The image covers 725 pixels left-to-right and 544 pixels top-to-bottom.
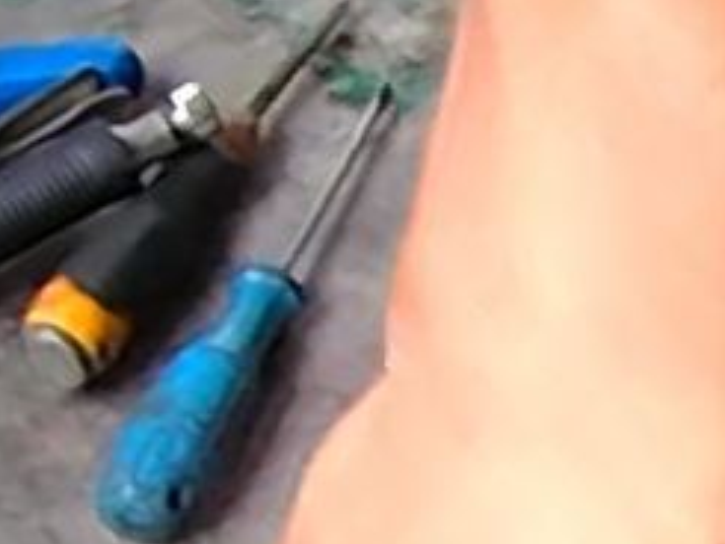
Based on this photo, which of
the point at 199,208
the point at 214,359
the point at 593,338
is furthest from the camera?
the point at 199,208

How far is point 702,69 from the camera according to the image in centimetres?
21.9

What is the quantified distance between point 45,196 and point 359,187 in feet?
0.336

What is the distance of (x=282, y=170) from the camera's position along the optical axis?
576mm

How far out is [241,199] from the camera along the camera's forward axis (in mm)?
562

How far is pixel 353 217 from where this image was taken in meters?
0.564

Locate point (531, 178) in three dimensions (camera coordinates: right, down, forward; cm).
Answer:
(2.2, -1.2, 22.7)

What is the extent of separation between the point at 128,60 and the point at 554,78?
0.380 m

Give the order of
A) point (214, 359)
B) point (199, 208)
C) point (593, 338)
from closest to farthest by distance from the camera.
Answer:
1. point (593, 338)
2. point (214, 359)
3. point (199, 208)

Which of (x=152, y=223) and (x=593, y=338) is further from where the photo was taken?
(x=152, y=223)

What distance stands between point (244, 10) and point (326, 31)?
3.5 centimetres

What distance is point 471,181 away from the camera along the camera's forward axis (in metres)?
0.238

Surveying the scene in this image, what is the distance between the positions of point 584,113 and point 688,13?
1.8 centimetres

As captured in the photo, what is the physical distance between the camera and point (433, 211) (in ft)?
0.792

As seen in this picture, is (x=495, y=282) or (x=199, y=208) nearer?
(x=495, y=282)

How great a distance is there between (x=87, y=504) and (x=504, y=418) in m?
0.282

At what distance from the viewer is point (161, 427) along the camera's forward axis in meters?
0.470

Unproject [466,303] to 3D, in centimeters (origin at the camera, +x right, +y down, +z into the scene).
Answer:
(1.4, 0.4, 22.9)

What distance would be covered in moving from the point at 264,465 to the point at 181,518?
3.3 centimetres

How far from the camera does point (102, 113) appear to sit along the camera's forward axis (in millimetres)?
560

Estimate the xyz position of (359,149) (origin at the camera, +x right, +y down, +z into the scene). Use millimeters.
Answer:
(-1, -40, 580)

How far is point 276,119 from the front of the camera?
23.56 inches
